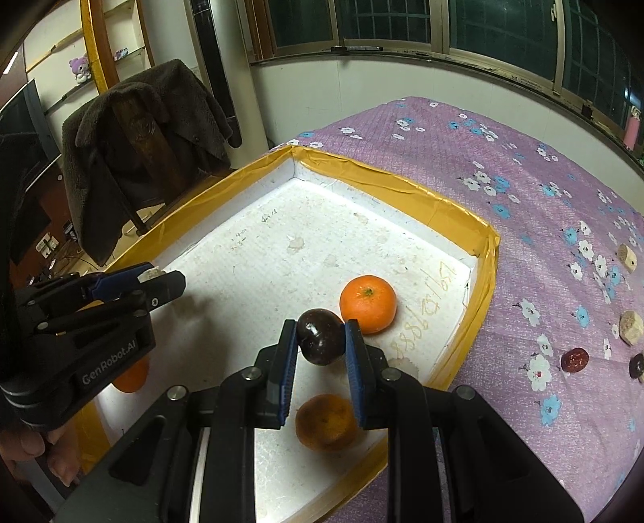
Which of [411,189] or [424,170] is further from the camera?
[424,170]

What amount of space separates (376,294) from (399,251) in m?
0.06

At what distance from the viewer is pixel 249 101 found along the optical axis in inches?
54.57

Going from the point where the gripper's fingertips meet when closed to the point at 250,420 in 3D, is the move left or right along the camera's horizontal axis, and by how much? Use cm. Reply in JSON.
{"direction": "left", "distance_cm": 2.0}

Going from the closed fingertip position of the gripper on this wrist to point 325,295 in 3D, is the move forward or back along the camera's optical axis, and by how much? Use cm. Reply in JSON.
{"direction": "forward", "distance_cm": 3.4}

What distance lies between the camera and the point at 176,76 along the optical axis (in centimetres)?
53.9

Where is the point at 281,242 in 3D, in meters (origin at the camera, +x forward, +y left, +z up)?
(0.198, 0.031, 0.019)

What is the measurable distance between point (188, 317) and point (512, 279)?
9.86 inches

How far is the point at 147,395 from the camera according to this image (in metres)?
0.12

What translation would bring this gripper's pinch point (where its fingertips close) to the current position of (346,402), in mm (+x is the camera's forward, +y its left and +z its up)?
(-26, -12, -28)

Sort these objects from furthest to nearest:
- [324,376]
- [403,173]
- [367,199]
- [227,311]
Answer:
[403,173]
[367,199]
[227,311]
[324,376]

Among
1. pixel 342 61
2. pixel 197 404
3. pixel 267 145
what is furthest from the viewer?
pixel 267 145

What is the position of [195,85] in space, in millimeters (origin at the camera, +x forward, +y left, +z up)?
(609, 429, 623)

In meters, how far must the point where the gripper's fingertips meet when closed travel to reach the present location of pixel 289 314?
0.04

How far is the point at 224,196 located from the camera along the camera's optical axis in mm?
208

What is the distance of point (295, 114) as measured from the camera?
1508 mm

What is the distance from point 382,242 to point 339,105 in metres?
1.42

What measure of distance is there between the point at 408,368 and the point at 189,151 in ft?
3.13

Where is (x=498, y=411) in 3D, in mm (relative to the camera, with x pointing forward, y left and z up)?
(99, -107, -87)

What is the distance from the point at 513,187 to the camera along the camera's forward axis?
8.94 inches

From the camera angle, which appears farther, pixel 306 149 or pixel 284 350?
pixel 306 149

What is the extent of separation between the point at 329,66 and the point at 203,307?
4.900 ft

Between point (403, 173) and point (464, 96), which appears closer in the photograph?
point (403, 173)

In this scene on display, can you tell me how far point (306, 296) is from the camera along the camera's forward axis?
6.48 inches

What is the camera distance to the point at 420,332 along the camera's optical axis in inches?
5.51

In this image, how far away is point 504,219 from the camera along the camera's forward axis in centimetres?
19.4

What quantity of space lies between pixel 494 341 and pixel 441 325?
4.1 centimetres
